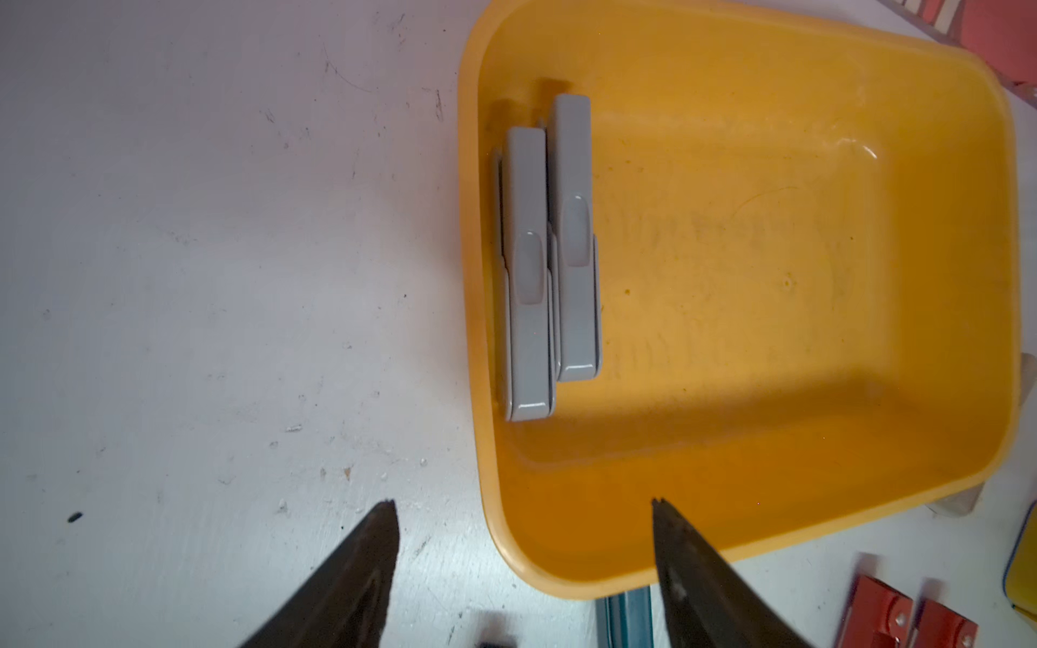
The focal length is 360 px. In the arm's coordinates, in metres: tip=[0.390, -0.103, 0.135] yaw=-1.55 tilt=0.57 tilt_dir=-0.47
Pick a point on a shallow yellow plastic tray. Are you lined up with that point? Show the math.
Shallow yellow plastic tray: at (801, 397)
Where the gripper would land: (481, 455)
Gap right in the image ~ 0.255 m
Gap up in the image ~ -0.001 m
Image right, in the arm's axes = (cos(yaw), sin(yaw)) = (cos(-1.55), sin(-1.55)) = (0.021, -1.000)
Image up, in the arm's axes = (-sin(yaw), cos(yaw)) = (1.000, 0.021)
Move = gap right * image right + gap up * image up = 0.255 * (0.021, -1.000) + (-0.001) * (1.000, 0.021) = (0.004, -0.255) m
Target = tip + move = (0.390, -0.103) + (0.004, -0.255) = (0.394, -0.358) m
Distance to move = sqrt(0.004**2 + (-0.255)**2) = 0.255 m
Lined up (within 0.02 m)? 0.255 >= 0.02, so no
